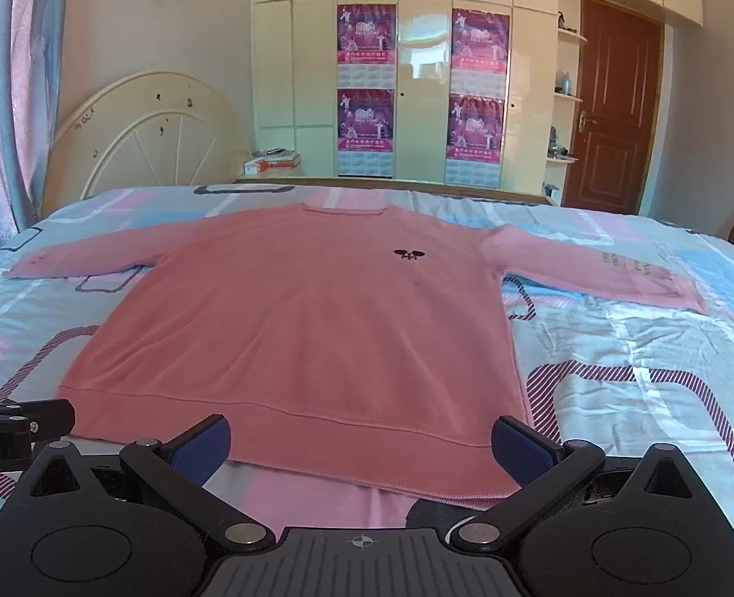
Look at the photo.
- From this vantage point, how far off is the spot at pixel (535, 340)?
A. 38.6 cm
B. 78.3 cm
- A.
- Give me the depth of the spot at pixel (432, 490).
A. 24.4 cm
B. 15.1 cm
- A.
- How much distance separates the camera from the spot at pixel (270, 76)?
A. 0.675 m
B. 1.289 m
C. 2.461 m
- C.
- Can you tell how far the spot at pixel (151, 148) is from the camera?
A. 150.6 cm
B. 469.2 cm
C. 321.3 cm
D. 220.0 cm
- A.
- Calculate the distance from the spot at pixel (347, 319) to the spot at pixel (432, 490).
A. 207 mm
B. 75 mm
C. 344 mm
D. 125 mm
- A.
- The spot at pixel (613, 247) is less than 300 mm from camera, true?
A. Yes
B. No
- B.
